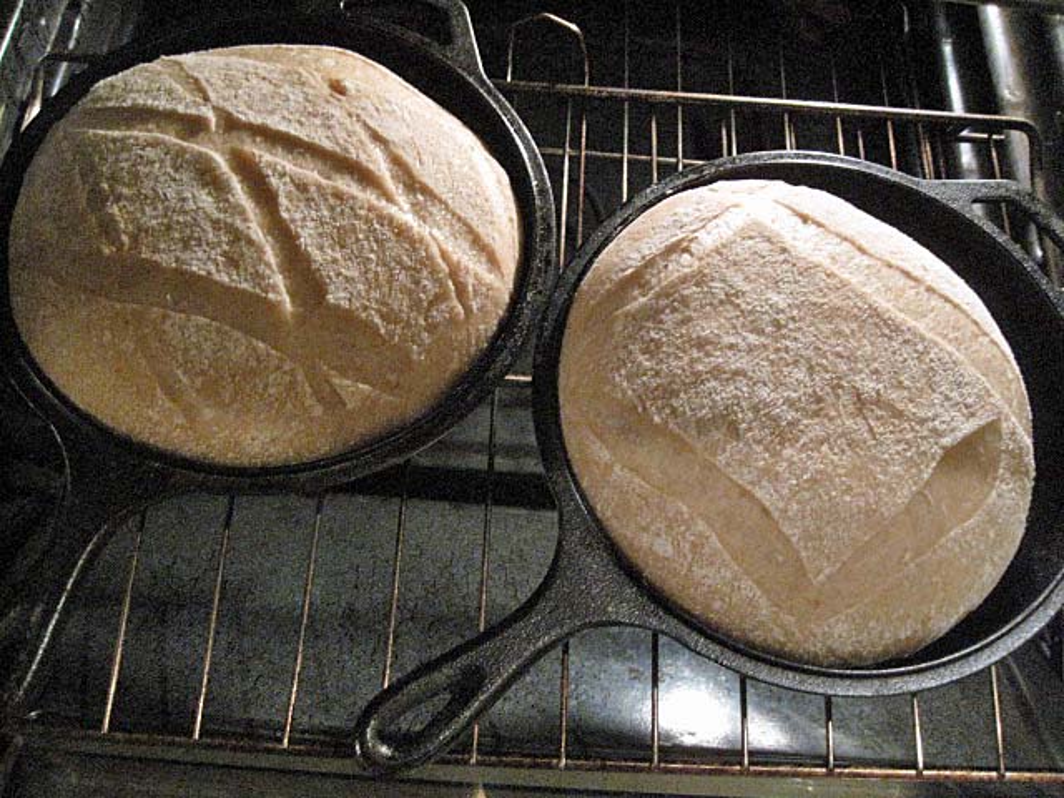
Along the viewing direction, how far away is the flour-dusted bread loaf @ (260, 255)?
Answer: 52.8 cm.
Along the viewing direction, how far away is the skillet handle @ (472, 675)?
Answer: 51.2 cm.
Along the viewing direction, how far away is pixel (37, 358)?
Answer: 56.6 cm.
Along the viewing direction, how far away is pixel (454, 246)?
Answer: 56.2 cm.
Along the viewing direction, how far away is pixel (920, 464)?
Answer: 50.9 cm.
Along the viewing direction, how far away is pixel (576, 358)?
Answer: 56.1 cm.
